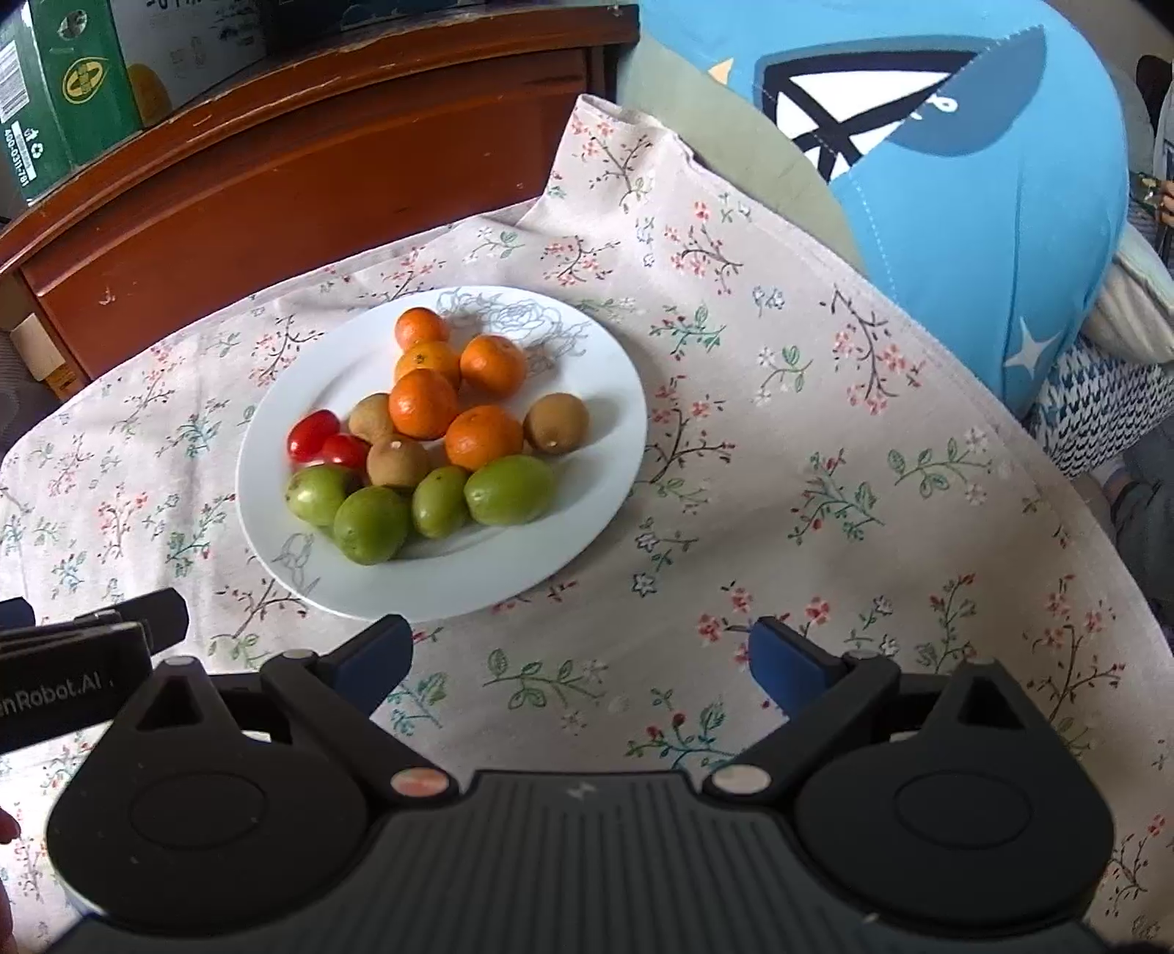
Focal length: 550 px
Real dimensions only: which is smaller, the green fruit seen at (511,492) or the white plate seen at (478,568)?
The green fruit
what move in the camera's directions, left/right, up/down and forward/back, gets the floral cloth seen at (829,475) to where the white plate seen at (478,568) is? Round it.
Left 6 inches / down 1 inch / back 1 inch
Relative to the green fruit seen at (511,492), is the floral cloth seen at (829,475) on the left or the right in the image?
Right
